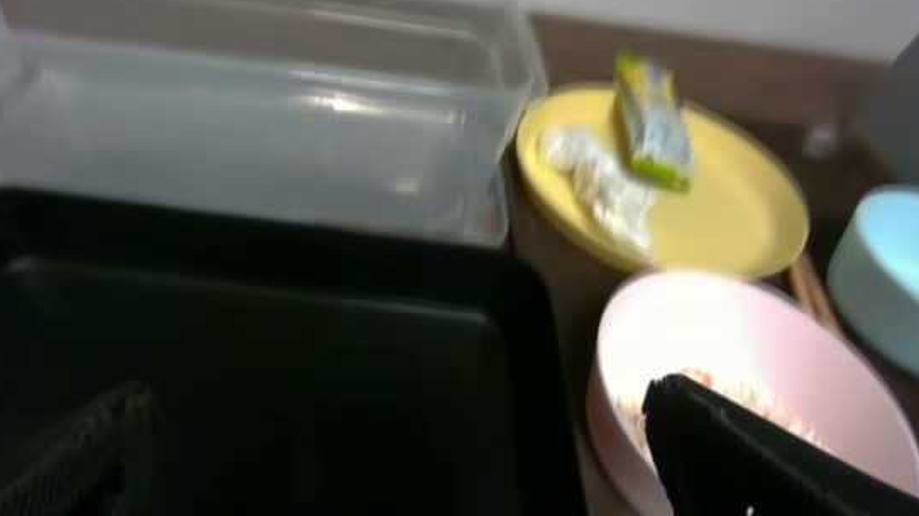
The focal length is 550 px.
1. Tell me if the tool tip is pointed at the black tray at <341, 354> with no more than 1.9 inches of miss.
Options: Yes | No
No
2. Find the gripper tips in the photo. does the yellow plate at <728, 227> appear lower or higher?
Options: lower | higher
higher
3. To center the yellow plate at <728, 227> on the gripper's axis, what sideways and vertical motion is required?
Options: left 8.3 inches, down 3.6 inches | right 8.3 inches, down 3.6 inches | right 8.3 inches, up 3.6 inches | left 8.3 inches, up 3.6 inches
right 8.3 inches, down 3.6 inches
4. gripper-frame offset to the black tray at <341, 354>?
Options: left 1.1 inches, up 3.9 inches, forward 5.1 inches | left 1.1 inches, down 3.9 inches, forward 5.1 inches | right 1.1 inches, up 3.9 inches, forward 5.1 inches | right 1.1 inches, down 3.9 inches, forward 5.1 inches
left 1.1 inches, down 3.9 inches, forward 5.1 inches
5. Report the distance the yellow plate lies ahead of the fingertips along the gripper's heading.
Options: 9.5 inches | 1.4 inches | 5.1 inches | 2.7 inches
9.5 inches
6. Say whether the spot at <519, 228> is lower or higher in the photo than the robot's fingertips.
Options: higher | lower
higher
